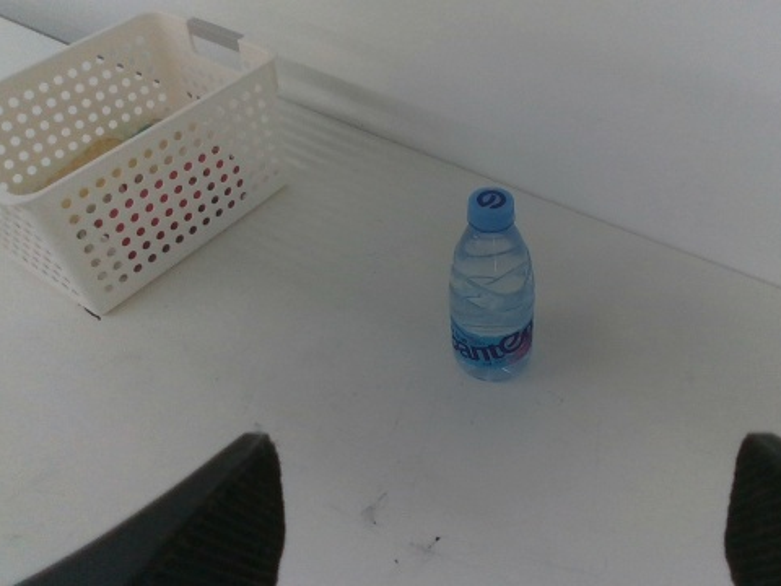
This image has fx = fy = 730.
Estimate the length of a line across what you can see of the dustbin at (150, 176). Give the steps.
Real span ≈ 21.6 cm
Endpoints: (61, 51), (199, 246)
Span in pixels = sqrt((199 - 61)^2 + (246 - 51)^2) = 239 px
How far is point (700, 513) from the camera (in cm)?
51.5
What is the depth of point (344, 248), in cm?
70.6
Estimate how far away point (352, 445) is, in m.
0.555
